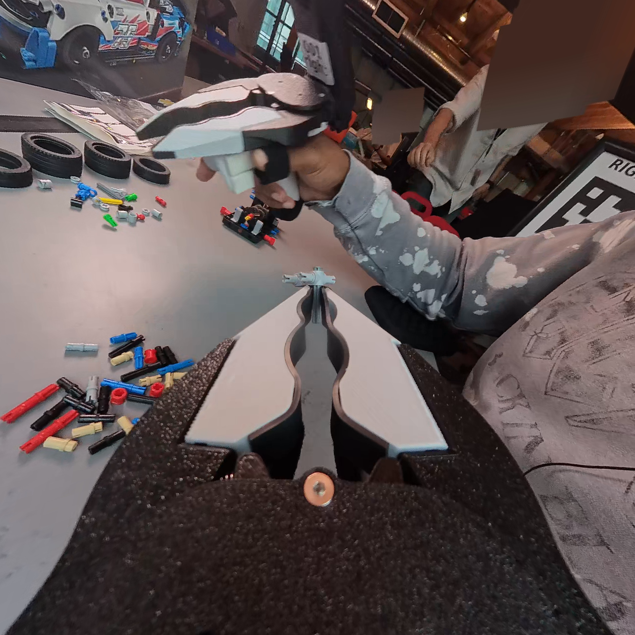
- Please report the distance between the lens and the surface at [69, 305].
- Roughly 187mm from the viewpoint.
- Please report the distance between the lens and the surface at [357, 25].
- Roughly 4471mm from the viewpoint.
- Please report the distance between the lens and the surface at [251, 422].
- Roughly 68mm from the viewpoint.
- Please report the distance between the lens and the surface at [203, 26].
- Roughly 2490mm from the viewpoint.
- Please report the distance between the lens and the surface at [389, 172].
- Roughly 3404mm from the viewpoint.
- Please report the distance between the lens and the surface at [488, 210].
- Roughly 1214mm from the viewpoint.
